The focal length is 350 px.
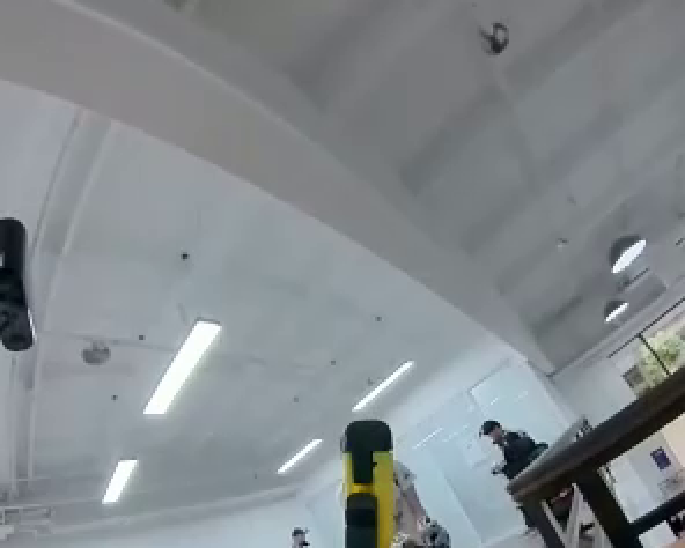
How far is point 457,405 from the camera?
4871 mm

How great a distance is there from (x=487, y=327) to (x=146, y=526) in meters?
5.409

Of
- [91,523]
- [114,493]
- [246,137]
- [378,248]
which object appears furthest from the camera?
[91,523]

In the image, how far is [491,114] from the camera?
10.337 ft

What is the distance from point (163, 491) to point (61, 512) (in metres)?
1.582

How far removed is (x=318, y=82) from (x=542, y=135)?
2.380 meters

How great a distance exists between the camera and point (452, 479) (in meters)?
4.348

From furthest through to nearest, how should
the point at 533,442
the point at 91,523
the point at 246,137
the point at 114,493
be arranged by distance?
the point at 91,523, the point at 114,493, the point at 533,442, the point at 246,137

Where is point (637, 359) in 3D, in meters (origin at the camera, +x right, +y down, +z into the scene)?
(5.546, 1.224, 5.201)

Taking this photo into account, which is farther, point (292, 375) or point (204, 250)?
point (292, 375)

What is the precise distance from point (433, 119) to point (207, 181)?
1.893 m

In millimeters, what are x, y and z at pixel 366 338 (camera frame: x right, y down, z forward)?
(340, 901, 4896)

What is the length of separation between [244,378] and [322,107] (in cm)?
313.4

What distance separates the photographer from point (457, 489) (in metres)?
4.237

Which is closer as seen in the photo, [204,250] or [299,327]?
[204,250]

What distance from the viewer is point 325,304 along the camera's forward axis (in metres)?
4.105

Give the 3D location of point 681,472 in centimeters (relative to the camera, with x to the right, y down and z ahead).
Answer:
(597.7, 295.0, 380.1)

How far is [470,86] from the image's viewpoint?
2.908 meters

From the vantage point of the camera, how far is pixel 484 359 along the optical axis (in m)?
4.950

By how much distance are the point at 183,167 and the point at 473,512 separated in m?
5.268

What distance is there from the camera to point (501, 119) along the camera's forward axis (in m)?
3.204

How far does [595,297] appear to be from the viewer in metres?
5.468

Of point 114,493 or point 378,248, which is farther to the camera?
point 114,493
